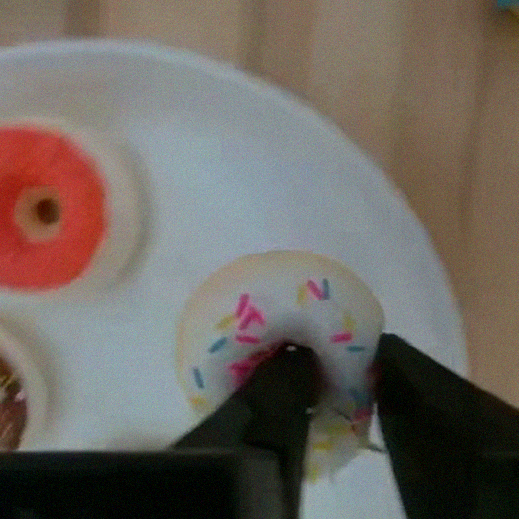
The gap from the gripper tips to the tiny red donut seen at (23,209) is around 8.8 centimeters.
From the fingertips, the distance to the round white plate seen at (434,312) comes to 4.4 centimeters.
